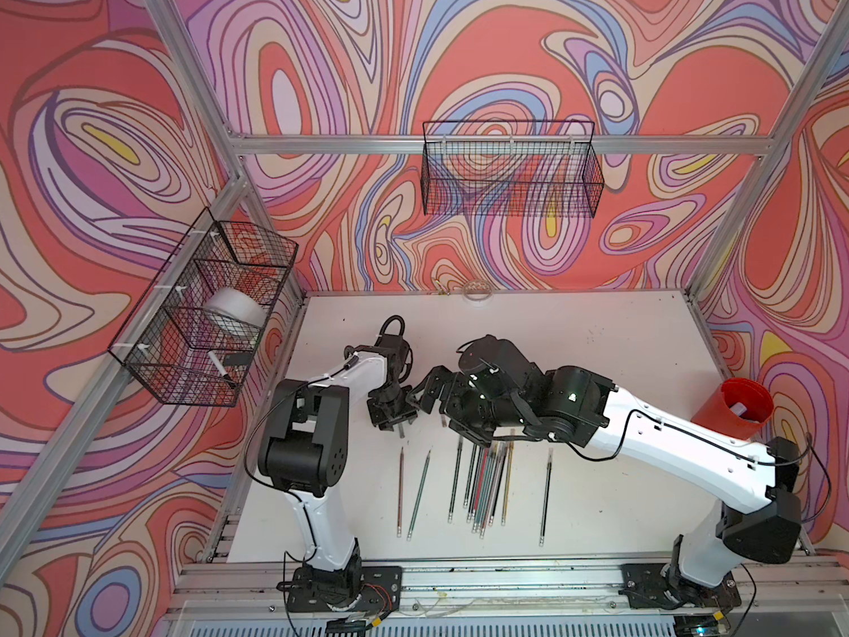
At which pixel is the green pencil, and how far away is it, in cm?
(411, 524), 82.2 cm
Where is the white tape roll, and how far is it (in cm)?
(237, 304), 75.2 cm
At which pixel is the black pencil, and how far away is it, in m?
(544, 524), 0.822 m
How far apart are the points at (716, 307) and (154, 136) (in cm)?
134.3
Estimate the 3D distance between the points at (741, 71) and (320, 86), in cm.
84.2
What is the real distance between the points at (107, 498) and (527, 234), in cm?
100.3
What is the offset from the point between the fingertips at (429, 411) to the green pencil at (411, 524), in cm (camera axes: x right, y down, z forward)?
-5.7, 25.6, 16.9
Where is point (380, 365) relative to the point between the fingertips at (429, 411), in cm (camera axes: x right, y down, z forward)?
-8.9, -7.0, 4.5
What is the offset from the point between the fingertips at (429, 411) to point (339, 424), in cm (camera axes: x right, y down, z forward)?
-9.9, -0.9, -13.1
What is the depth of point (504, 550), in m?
0.808
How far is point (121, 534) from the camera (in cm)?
64.5
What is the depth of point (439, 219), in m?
1.083
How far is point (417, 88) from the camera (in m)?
0.850
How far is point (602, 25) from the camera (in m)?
0.776
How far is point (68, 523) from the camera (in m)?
0.578
